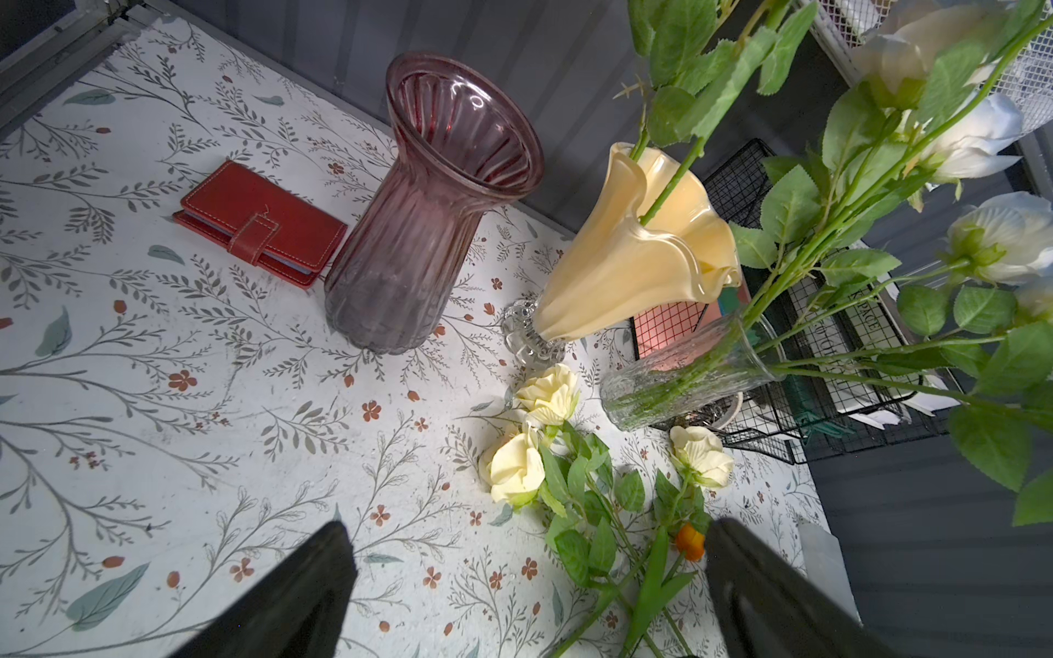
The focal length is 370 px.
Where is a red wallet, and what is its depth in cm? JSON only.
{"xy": [254, 217], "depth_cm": 30.7}
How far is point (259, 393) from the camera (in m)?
0.280
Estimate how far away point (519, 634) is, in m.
0.309
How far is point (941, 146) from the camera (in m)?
0.297
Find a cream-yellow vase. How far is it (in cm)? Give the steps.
Pixel: (627, 268)
Edges: (578, 233), (716, 299)
Size in pixels = √((716 - 578)² + (299 - 233)²) = 153 px
Actual size ≈ 12.4 cm
Distance from the camera = focal length × actual size / size in pixels = 370 × 12.4 / 153 = 30.0 cm
